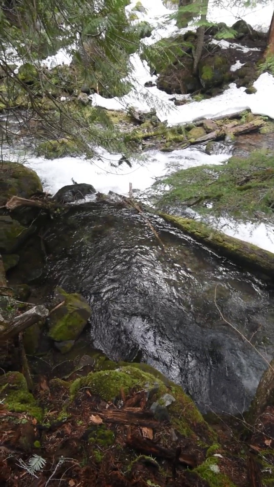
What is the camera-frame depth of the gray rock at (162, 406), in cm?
260.9
